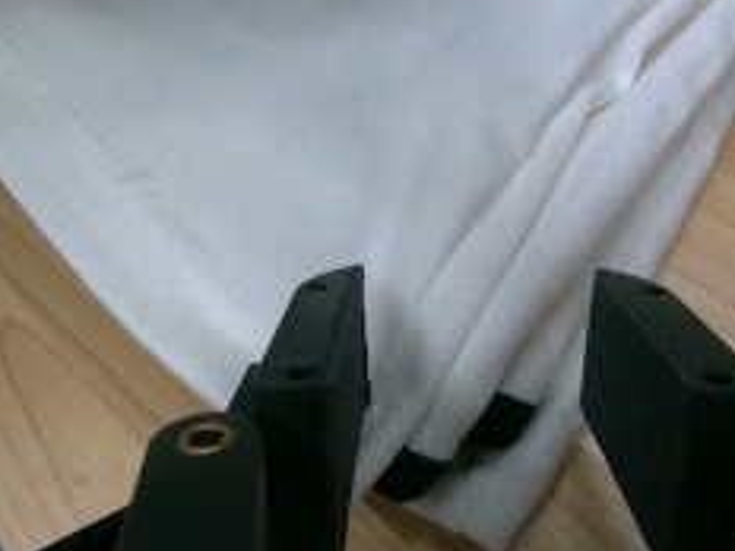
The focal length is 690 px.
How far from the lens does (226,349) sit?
119mm

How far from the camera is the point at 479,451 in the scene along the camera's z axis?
9.9cm

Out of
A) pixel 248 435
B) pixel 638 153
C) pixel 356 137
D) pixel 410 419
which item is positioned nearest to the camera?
pixel 248 435

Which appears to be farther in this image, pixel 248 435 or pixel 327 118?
pixel 327 118

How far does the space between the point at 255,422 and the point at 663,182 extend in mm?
97

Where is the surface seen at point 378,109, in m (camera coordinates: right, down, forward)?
(0.003, -0.037, 0.153)

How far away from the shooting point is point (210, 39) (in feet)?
0.58

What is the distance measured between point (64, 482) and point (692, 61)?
0.485 feet

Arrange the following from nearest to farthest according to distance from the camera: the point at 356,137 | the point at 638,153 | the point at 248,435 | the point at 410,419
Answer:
the point at 248,435, the point at 410,419, the point at 638,153, the point at 356,137

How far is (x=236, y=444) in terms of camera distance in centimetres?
6.8

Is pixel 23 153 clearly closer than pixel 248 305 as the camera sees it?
No

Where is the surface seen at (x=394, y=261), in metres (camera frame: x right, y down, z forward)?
(0.005, -0.003, 0.122)

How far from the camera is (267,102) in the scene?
0.537 feet

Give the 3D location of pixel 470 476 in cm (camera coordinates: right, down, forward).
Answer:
(1.5, 2.9, 9.7)

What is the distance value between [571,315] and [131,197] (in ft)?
0.32

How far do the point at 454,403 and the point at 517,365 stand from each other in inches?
0.52

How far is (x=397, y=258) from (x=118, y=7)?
0.12 metres

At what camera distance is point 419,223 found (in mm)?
126

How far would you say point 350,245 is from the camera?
0.13 meters

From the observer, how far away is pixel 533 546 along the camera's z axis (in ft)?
0.36

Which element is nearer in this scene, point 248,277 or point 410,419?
point 410,419

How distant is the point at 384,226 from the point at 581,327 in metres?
0.04

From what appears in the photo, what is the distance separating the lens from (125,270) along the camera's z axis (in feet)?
0.46
